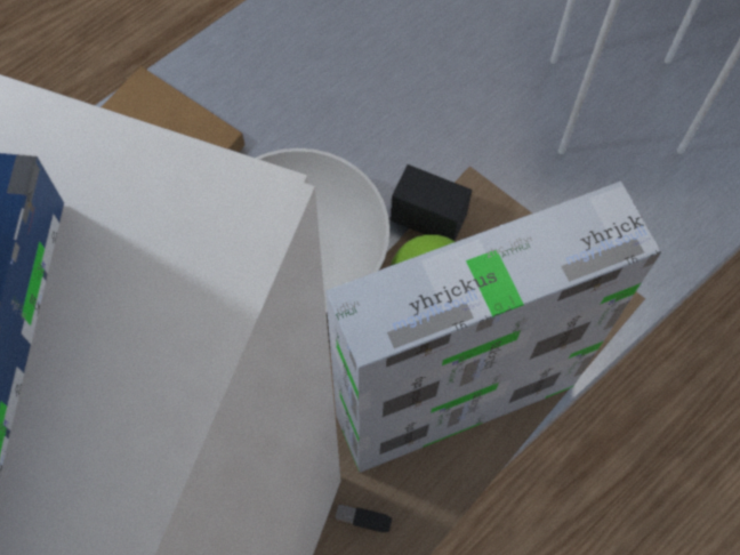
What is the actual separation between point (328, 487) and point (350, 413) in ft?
0.218

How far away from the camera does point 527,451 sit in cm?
178.0

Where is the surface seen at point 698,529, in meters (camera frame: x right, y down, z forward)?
(0.551, 0.422, 1.731)

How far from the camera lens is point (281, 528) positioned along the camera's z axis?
23.75 inches

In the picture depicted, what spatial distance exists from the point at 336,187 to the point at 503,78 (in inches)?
8.57

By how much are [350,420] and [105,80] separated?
147.4 cm

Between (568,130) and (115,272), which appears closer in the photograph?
(115,272)

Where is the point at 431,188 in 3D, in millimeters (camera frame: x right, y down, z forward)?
(54, -79, 918)

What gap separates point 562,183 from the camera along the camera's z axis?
98.0cm

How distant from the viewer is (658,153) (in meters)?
0.994

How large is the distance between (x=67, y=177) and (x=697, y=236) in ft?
2.334

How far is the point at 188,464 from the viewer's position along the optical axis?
341 mm

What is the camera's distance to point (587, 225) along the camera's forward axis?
2.112 feet

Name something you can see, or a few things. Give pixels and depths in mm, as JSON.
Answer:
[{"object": "box", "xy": [482, 323], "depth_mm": 624}, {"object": "block", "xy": [429, 203], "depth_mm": 912}, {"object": "plug", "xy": [364, 519], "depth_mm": 844}]

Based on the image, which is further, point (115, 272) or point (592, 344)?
point (592, 344)

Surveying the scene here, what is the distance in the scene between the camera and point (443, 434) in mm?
866

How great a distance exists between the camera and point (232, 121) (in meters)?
1.004

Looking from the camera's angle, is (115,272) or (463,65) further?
(463,65)
